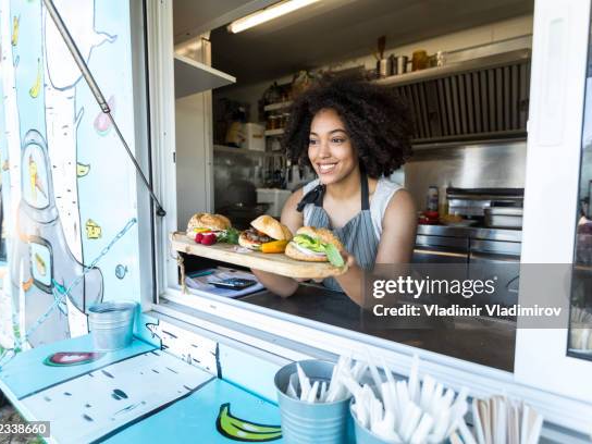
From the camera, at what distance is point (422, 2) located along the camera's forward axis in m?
2.72

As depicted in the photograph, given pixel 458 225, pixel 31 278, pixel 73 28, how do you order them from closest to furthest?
pixel 73 28 < pixel 31 278 < pixel 458 225

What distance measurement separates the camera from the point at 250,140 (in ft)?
11.4

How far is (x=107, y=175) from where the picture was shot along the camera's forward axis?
1.53 meters

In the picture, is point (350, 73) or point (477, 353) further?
point (350, 73)

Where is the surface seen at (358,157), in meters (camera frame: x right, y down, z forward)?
(0.31, -0.32, 1.63)

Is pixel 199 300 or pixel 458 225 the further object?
pixel 458 225

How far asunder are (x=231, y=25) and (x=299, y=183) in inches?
79.3

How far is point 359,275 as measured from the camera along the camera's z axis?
112 cm

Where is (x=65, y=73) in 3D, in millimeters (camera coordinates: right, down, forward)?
(-1195, -771, 1743)

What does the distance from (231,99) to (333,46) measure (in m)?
1.66

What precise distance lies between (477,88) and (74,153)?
11.4ft

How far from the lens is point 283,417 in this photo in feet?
2.29

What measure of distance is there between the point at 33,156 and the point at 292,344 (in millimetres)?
2184

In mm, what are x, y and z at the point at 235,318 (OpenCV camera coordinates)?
(-214, 342, 1183)

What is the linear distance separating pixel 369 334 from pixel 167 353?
2.51ft

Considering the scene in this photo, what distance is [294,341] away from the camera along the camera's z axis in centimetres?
102

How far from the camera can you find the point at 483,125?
11.6 feet

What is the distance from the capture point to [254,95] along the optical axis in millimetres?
4794

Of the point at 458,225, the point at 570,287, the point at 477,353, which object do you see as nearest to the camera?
the point at 570,287

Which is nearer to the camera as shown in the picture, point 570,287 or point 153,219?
point 570,287

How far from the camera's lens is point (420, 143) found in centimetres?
377

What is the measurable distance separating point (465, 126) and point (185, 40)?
306 centimetres
